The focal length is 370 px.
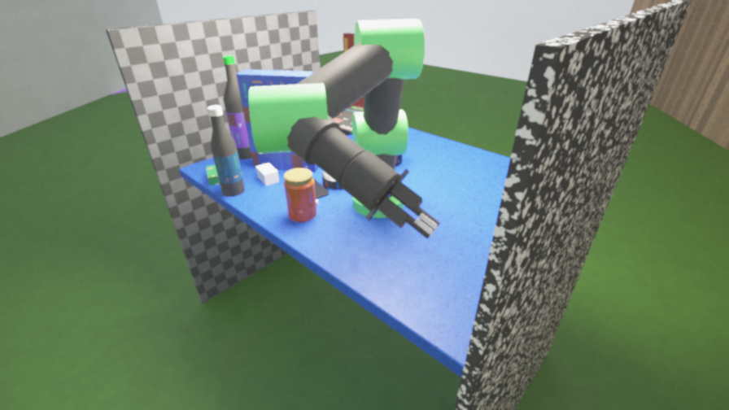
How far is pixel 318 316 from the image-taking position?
154.3 centimetres

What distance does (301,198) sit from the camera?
32.74 inches

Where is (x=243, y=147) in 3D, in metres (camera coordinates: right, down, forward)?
(-0.377, -0.179, 1.148)

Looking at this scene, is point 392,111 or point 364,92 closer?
point 364,92

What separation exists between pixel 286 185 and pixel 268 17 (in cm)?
85.5

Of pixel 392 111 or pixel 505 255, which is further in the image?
pixel 392 111

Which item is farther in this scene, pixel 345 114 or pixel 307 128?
pixel 345 114

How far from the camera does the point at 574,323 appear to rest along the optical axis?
4.932 feet

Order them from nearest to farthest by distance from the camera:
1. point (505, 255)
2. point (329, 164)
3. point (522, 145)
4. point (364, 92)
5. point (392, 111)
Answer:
point (522, 145) < point (505, 255) < point (329, 164) < point (364, 92) < point (392, 111)

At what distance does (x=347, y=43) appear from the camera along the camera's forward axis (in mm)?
2659

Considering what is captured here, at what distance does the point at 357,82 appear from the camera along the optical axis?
1.971ft

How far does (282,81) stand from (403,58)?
1.410 ft

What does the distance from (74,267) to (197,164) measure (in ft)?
3.992

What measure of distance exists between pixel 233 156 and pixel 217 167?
0.167 feet

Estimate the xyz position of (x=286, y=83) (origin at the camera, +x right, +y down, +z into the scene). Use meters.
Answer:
(-0.202, -0.317, 0.959)

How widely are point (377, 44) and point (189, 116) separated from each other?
909 mm

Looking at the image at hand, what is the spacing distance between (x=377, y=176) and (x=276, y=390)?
107.8 cm

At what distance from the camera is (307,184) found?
82.7cm

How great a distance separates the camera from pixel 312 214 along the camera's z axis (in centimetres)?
86.8

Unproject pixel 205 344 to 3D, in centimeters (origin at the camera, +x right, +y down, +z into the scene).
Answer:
(-61.9, 54.3, 143.3)

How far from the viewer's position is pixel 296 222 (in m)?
0.872

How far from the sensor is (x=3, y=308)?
1.596 meters

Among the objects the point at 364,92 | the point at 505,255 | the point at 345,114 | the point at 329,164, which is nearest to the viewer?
the point at 505,255
